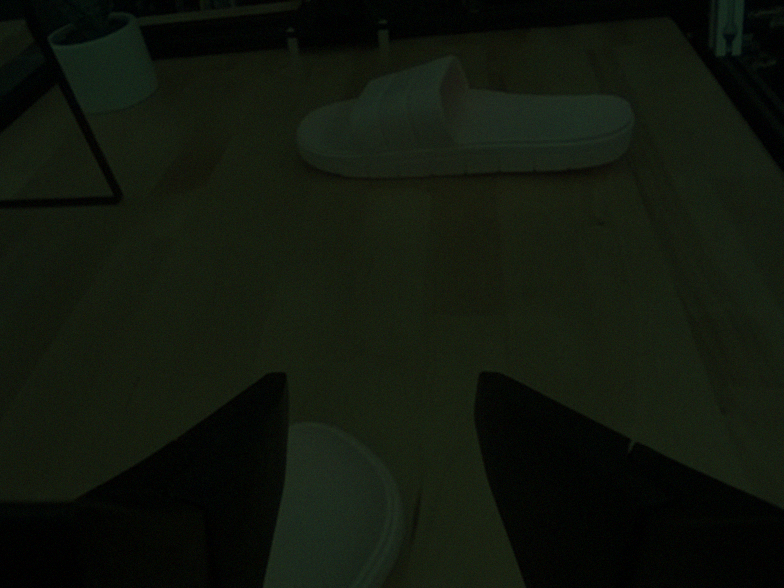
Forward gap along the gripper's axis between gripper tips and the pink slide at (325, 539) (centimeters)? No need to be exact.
7
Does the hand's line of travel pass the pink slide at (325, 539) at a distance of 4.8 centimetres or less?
No
